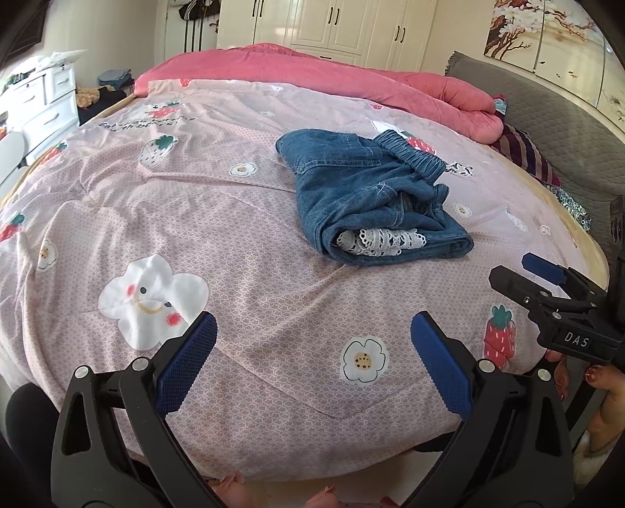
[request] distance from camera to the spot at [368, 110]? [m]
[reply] Maybe 0.551 metres.
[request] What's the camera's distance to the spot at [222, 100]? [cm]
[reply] It's 46.8 centimetres away.
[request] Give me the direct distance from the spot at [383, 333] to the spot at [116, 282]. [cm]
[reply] Around 20.5 centimetres, point to point.
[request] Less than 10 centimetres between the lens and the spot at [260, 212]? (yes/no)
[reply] no
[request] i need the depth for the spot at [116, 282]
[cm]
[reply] Somewhere near 13.9 centimetres.
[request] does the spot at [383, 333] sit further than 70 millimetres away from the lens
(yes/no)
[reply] yes
